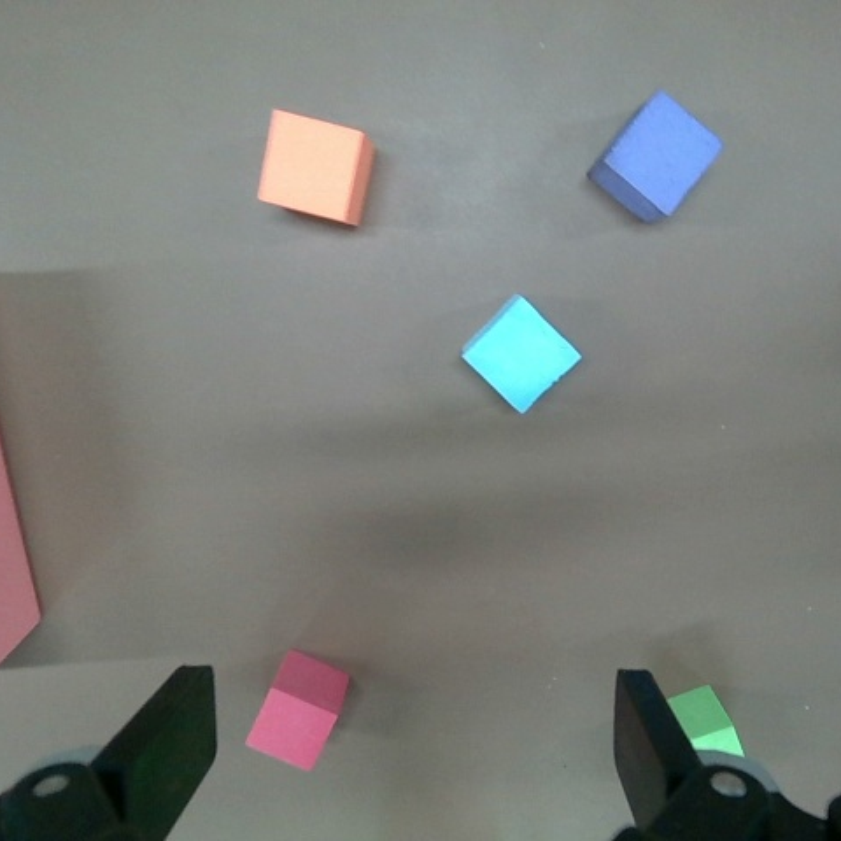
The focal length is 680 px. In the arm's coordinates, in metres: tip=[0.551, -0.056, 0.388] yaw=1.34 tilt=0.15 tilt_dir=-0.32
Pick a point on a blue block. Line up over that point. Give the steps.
Blue block: at (663, 149)
Going straight down, the gripper lands at: (454, 389)
Offset right in the image ≈ 0.145 m
Offset up in the image ≈ 0.170 m
Image right, in the arm's axes = (cos(yaw), sin(yaw)) = (cos(1.34), sin(1.34)) = (0.229, 0.973)
Image up, in the arm's axes = (-sin(yaw), cos(yaw)) = (-0.973, 0.229)
Move = offset right · image right + offset up · image up = 0.145 · (0.229, 0.973) + 0.170 · (-0.973, 0.229) = (-0.132, 0.180) m
Target = tip + move = (0.551, -0.056) + (-0.132, 0.180) = (0.419, 0.124) m
Length of the move = √((-0.132)² + 0.180²) = 0.223 m
Lined up before moving (within 0.02 m)? 0.223 ≥ 0.02, so no
